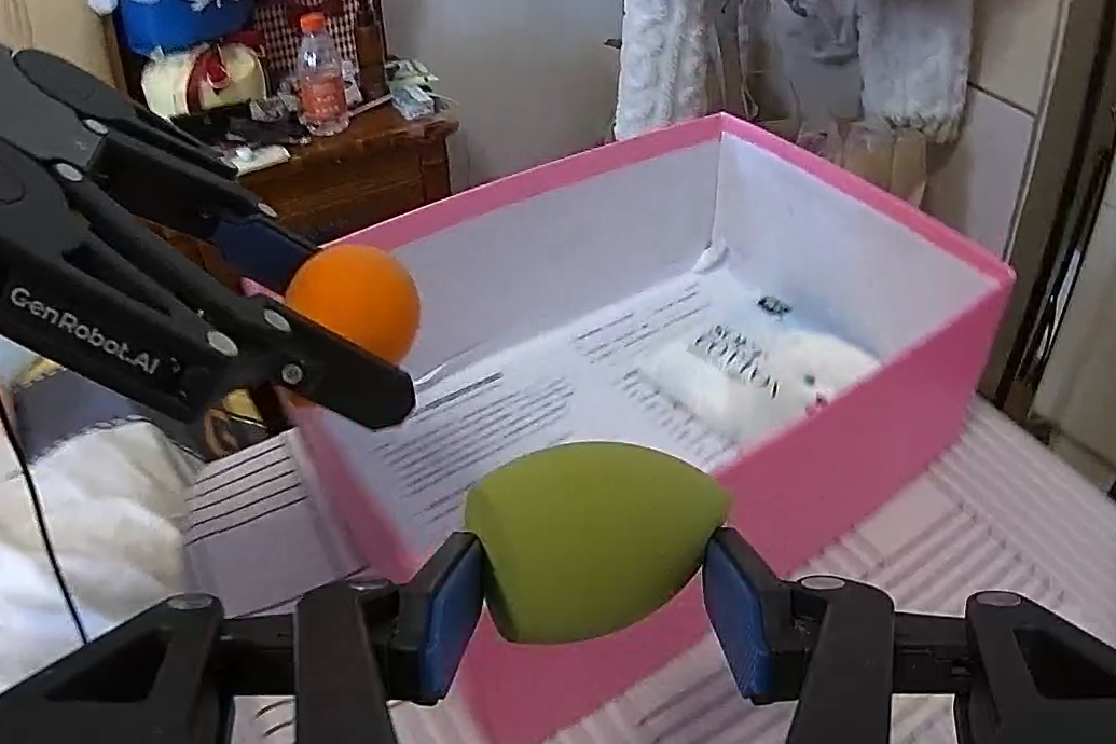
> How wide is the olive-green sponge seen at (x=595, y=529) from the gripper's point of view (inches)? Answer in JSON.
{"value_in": 1.9}
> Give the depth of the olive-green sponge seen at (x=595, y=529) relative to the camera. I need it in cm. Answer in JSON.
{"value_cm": 13.9}
